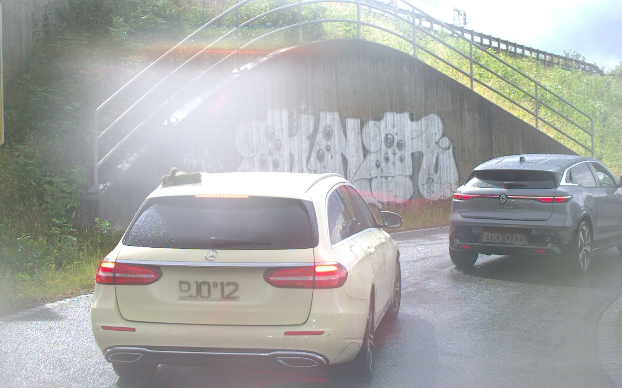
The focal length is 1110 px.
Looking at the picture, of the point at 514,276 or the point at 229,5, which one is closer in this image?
the point at 514,276

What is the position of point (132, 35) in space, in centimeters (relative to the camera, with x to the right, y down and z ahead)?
(-334, -291, 2106)

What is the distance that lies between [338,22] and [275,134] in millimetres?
3210

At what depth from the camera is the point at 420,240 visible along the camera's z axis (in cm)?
1850

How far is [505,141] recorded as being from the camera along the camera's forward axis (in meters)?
25.6

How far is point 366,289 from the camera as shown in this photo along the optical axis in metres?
7.23

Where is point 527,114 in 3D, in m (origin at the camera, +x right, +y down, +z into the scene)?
(6.11, -2.11, 31.06)

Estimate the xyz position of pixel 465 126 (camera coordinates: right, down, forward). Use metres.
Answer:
(3.50, -1.40, 24.79)

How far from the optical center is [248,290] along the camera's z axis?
6.82m

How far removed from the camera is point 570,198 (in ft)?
45.5

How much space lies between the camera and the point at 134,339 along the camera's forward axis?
685 centimetres

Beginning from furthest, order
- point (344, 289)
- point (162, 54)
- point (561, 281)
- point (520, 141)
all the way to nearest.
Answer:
point (520, 141) > point (162, 54) > point (561, 281) > point (344, 289)

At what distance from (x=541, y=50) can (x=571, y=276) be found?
4826cm

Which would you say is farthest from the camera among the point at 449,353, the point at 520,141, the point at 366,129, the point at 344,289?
the point at 520,141

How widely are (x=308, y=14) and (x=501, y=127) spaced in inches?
230

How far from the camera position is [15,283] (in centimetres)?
1381

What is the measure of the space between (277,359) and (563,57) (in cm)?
5963

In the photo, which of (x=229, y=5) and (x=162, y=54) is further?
(x=229, y=5)

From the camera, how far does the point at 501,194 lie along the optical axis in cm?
1405

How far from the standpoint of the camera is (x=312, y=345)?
6.72 metres

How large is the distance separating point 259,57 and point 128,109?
3383 millimetres

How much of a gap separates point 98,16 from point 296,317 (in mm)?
17337

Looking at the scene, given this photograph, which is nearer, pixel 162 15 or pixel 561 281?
pixel 561 281
